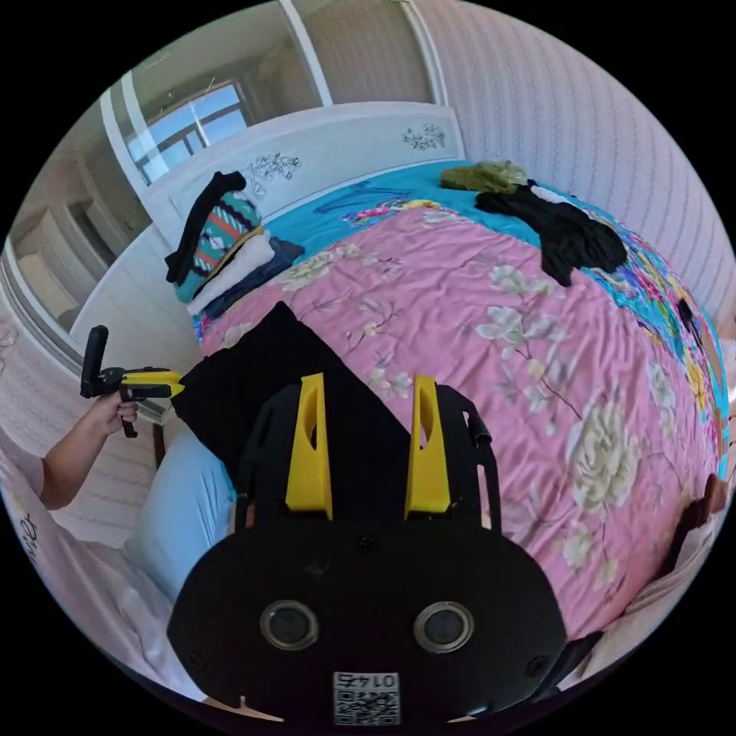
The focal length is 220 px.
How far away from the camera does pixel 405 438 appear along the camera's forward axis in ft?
0.869

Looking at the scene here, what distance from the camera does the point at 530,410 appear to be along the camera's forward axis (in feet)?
0.856

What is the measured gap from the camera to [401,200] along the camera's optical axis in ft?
2.252

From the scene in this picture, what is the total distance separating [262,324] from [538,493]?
560 mm

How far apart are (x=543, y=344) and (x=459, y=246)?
32.4cm

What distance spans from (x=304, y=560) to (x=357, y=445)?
0.236 meters

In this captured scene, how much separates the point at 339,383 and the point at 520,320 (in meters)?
0.341

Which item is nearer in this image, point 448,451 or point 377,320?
point 448,451

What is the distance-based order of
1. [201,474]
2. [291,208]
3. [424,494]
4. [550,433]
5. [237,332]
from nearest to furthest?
[424,494], [550,433], [201,474], [237,332], [291,208]

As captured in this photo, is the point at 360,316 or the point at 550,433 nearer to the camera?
the point at 550,433

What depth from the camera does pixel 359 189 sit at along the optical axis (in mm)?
839

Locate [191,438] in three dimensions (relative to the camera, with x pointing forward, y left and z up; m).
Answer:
(0.360, 0.384, -0.132)

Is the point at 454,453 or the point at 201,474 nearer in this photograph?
the point at 454,453

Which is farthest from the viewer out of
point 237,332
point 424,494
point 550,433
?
point 237,332

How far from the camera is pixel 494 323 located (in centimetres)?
33.7

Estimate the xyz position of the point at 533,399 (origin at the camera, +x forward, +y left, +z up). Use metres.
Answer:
(0.267, -0.247, -0.034)

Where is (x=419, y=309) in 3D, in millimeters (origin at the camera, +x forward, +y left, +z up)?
(377, -93, 123)

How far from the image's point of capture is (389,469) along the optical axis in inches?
9.88

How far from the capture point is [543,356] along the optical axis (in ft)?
0.953

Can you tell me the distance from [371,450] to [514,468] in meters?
0.193

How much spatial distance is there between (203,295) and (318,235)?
1.425ft

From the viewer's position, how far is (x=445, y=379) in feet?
1.009

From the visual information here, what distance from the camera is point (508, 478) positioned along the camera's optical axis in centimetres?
22.6
